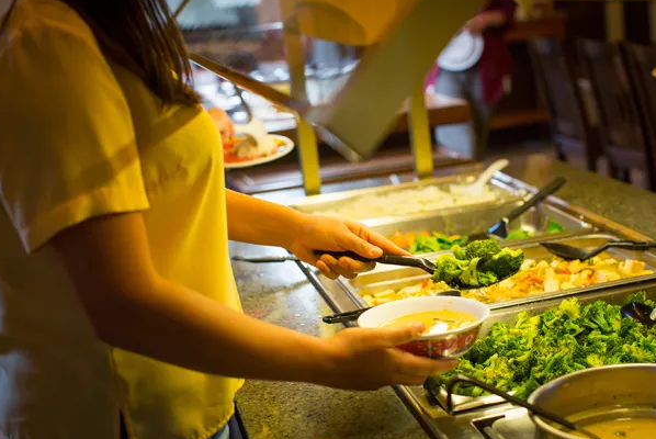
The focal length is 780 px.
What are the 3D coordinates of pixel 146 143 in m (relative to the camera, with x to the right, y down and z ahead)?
(-0.25, -0.11, 1.08)

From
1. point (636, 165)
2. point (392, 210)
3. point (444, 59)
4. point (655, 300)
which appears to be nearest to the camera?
point (655, 300)

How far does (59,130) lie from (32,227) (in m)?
0.12

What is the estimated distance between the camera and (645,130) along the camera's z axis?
401 centimetres

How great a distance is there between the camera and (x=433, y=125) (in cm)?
396

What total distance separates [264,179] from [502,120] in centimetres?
455

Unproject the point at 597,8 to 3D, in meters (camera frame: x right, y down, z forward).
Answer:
(2.70, -2.12, 7.78)

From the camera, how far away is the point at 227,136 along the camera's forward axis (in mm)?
2701

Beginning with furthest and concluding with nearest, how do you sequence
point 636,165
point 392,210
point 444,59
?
1. point 444,59
2. point 636,165
3. point 392,210

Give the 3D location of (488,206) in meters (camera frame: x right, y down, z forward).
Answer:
(0.53, -0.04, 2.57)

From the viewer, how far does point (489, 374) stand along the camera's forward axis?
139 cm

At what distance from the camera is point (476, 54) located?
6.41 meters

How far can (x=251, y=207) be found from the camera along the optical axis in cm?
156

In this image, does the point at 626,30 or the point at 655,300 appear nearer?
the point at 655,300

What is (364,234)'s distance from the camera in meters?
1.65

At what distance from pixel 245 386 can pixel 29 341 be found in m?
0.48

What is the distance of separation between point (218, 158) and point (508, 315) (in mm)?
770

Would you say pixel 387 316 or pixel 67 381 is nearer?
pixel 67 381

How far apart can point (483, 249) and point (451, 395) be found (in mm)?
446

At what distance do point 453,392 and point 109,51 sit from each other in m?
0.78

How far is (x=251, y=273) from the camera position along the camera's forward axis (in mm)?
2176

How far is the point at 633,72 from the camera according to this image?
392cm

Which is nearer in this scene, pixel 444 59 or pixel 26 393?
pixel 26 393
